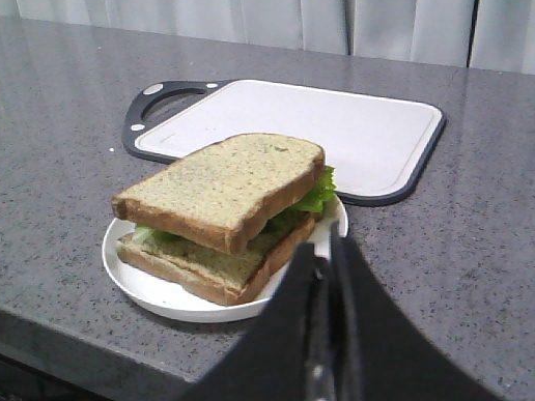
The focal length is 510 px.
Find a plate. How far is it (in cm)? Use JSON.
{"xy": [165, 297], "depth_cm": 34.9}
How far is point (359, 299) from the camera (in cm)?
8.6
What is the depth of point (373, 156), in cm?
51.8
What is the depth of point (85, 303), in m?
0.350
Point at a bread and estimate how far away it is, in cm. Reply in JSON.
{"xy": [215, 198], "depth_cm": 34.6}
